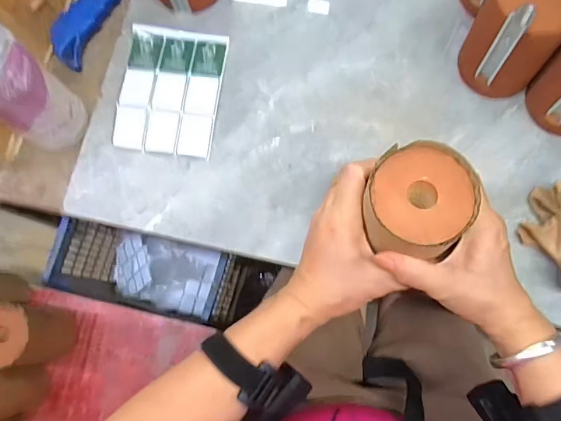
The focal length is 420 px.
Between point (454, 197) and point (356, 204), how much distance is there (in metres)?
0.076

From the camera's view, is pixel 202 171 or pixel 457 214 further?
pixel 202 171

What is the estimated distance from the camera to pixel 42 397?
0.648m

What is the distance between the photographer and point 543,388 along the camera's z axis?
0.288 meters

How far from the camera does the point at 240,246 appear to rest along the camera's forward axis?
424 millimetres

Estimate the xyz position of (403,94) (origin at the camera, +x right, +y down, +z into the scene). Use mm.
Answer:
(133, -120, 454)

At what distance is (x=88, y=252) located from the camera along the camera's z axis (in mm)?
1009

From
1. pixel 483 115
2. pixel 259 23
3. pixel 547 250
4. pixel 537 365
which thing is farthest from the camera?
pixel 259 23

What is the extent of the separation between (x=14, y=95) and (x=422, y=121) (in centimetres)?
37.5

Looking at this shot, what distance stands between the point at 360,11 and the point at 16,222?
3.764 feet

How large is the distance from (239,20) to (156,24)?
92 millimetres

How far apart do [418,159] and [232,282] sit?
75.4cm

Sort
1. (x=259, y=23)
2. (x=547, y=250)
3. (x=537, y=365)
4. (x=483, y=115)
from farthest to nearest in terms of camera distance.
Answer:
(x=259, y=23), (x=483, y=115), (x=547, y=250), (x=537, y=365)

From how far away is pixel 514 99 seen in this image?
43.9 cm

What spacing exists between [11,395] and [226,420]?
0.444 metres

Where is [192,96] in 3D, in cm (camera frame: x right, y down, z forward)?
(-8.8, -11.5, 47.4)

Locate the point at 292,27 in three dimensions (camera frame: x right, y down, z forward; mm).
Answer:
(17, -192, 484)

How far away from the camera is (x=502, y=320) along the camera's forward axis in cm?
31.1

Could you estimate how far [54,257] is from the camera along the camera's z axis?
2.952 feet

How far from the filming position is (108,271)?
1.092 metres

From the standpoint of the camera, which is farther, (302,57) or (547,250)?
(302,57)

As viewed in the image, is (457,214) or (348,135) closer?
(457,214)

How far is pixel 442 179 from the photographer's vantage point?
1.044 feet
